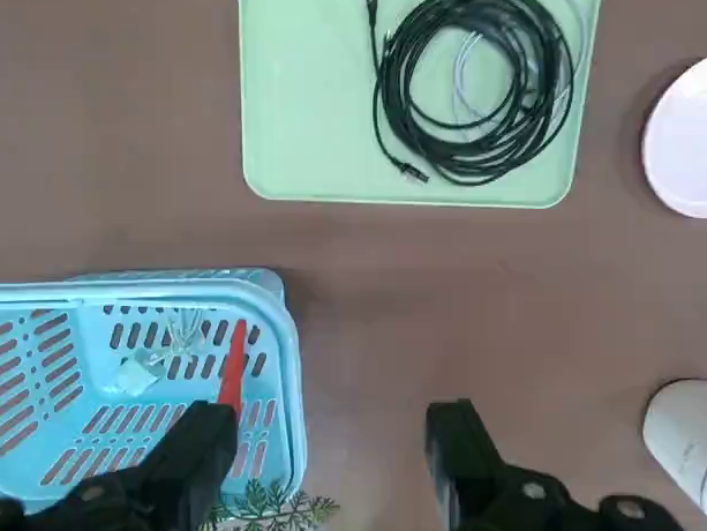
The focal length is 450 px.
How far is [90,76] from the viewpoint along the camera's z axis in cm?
48.8

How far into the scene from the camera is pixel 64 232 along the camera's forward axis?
53.0cm

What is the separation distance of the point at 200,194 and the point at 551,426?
0.550m

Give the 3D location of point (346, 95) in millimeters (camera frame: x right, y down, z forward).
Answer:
(-8, -188, 494)

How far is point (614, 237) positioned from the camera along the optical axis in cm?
53.8

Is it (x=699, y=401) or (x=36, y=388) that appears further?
(x=699, y=401)

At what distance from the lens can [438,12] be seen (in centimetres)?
46.1

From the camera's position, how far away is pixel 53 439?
19.48 inches

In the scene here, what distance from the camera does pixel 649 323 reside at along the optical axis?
56.7 centimetres

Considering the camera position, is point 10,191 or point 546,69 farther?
point 10,191

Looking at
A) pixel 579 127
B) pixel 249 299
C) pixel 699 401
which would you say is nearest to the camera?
pixel 249 299

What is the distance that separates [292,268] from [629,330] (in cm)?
44.1

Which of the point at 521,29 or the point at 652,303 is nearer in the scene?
the point at 521,29

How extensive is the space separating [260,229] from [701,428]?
22.45 inches

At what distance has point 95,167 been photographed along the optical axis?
0.512m

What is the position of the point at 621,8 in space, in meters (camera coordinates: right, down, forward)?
(0.289, -0.277, 0.474)

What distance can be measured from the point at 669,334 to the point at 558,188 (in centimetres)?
25.4

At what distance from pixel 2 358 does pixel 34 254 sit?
0.140 metres

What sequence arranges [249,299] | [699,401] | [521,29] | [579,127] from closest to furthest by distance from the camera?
[249,299]
[521,29]
[579,127]
[699,401]

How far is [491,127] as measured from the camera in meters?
0.501

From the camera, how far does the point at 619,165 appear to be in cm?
51.6

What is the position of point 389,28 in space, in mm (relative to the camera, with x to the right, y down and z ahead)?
(38, -255, 477)

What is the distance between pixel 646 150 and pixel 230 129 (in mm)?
473
